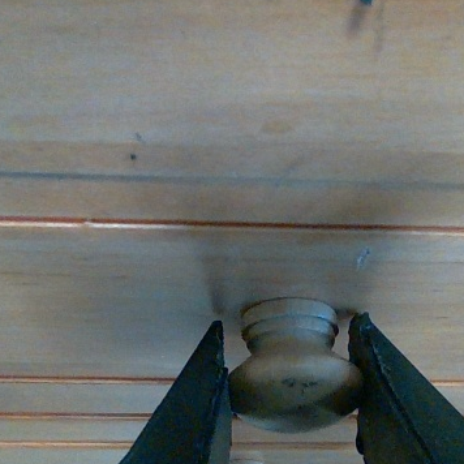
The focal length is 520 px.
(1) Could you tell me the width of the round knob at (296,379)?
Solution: 1.9 cm
